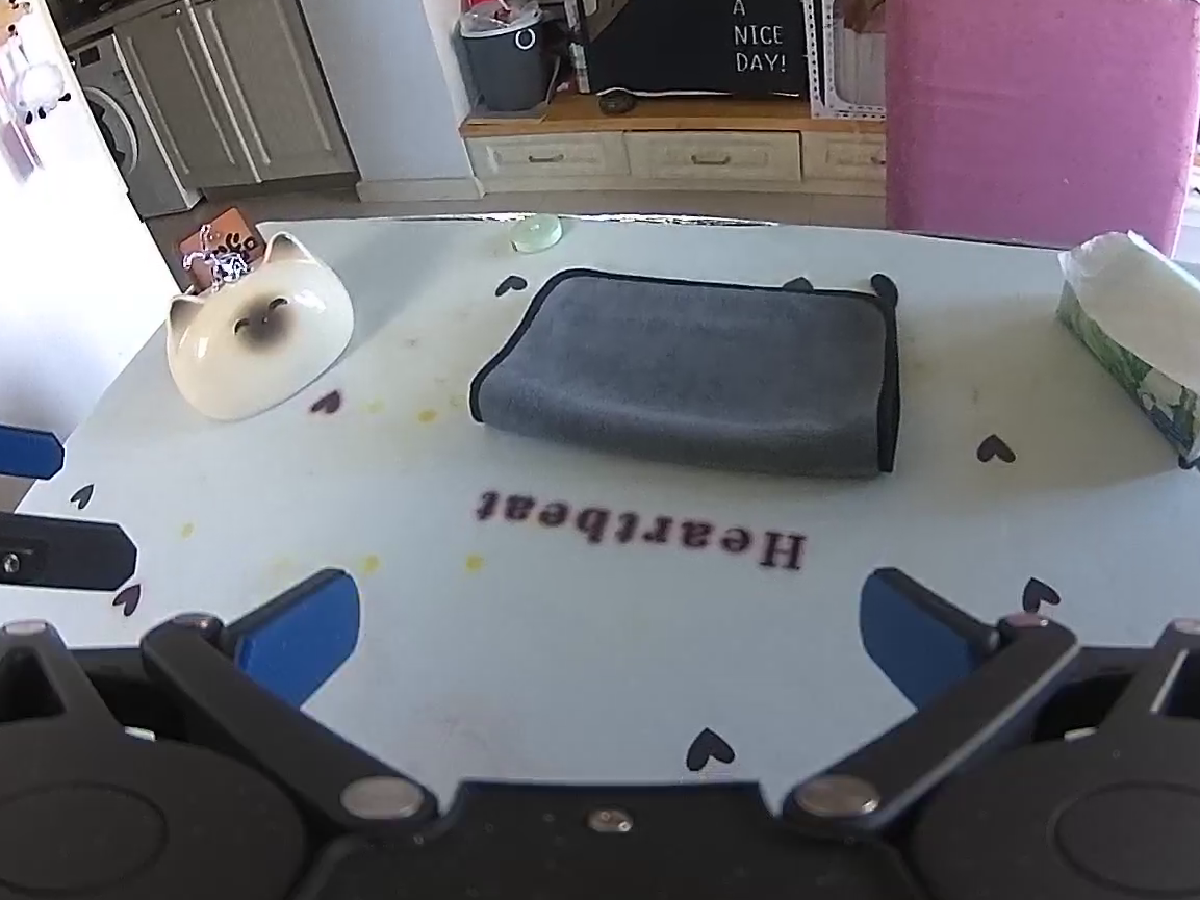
In real life, the bigger of the gray towel @ (654, 368) and the cat-shaped ceramic bowl @ (249, 344) is the gray towel.
The photo shows the gray towel @ (654, 368), relative to the cat-shaped ceramic bowl @ (249, 344), on the right.
Since the tissue pack won't move, the gray towel @ (654, 368) must go to the right in the image to meet it.
